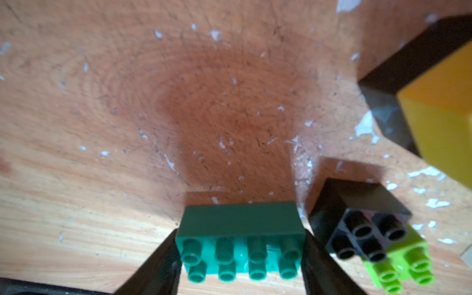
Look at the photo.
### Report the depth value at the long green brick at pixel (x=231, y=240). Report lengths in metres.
0.081

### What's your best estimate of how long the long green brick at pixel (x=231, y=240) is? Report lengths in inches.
2.5

